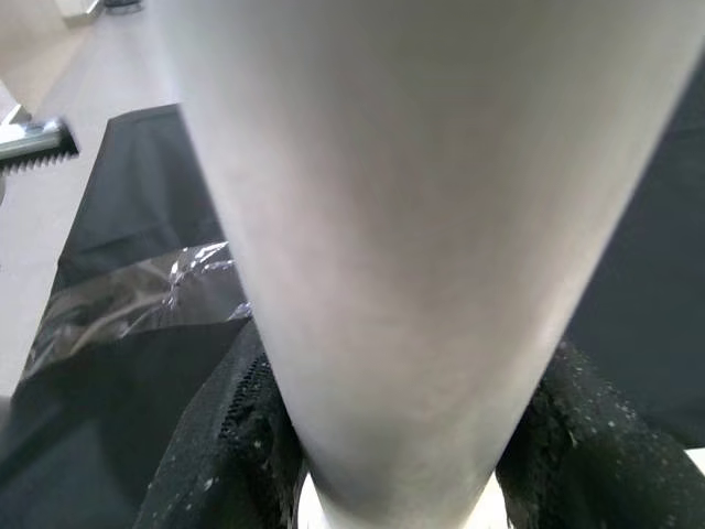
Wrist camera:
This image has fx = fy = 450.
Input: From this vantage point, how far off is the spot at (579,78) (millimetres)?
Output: Approx. 34mm.
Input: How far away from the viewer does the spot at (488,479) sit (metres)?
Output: Approx. 0.07m.
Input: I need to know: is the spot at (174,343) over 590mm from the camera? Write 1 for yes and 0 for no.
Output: 0
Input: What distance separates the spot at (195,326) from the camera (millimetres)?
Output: Approx. 264mm.
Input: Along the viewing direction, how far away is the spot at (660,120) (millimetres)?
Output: Approx. 42mm.
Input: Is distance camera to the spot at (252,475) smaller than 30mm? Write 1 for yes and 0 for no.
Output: 0
